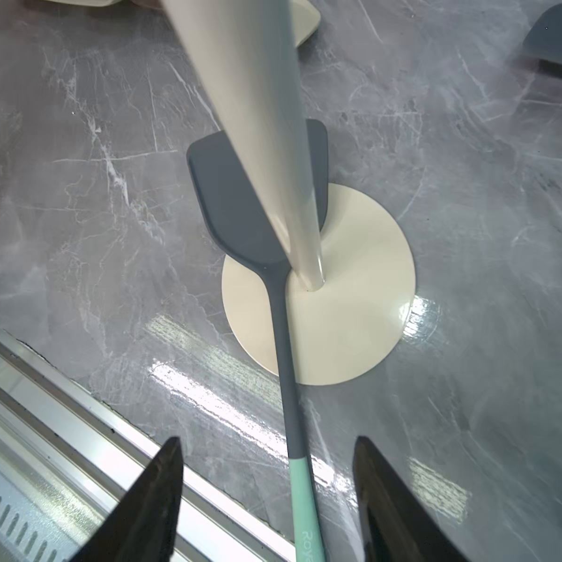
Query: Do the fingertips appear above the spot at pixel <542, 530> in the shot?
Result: Yes.
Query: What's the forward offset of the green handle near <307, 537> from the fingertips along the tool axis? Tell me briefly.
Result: Around 4.6 centimetres forward.
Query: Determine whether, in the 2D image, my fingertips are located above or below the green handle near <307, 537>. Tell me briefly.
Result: The fingertips appear above the green handle near <307, 537> in the 2D image.
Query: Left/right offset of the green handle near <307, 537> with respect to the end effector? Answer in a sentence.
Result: That's 2.4 centimetres to the right.
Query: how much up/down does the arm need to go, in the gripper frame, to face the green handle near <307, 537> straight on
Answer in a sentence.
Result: Go 13.9 centimetres down.
